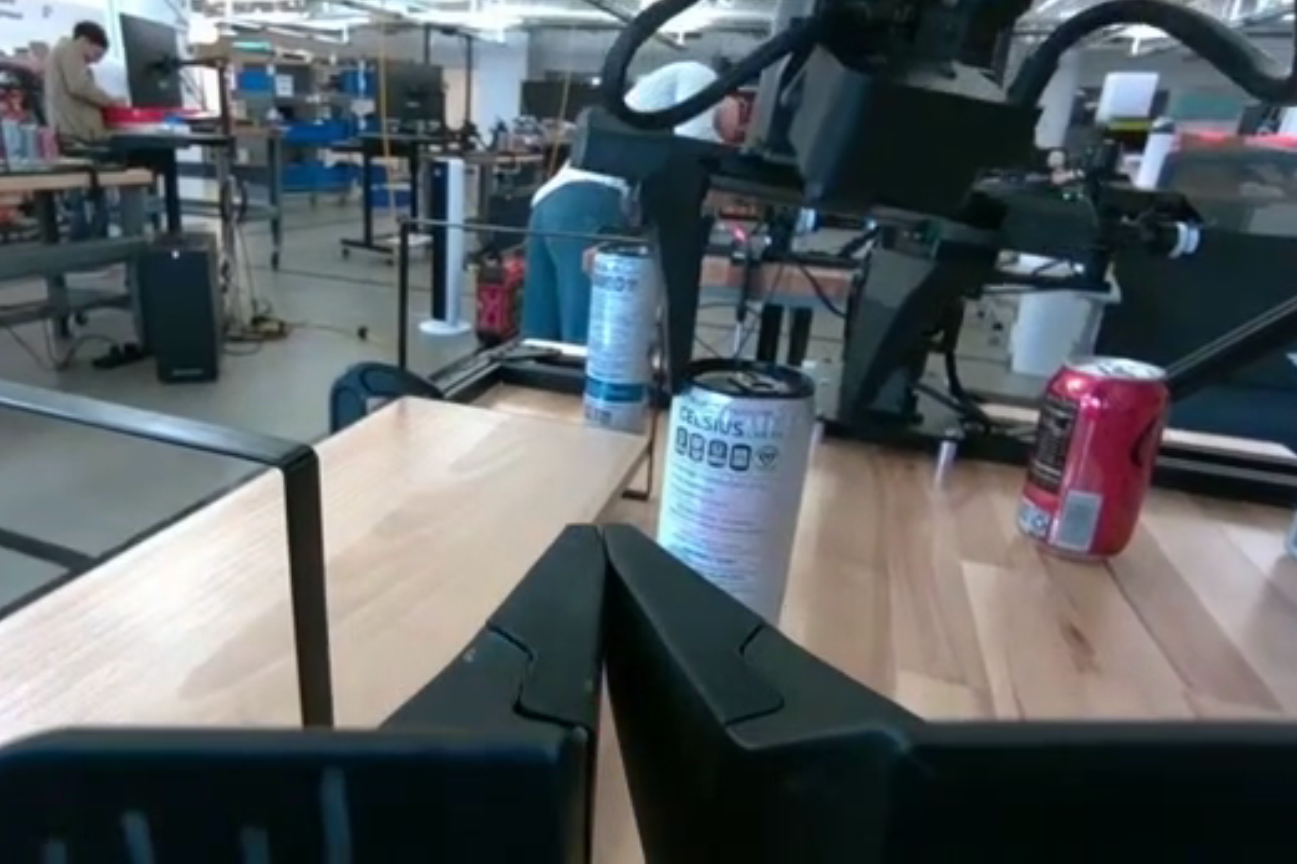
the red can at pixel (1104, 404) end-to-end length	5 inches
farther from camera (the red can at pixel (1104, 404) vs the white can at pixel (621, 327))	the white can
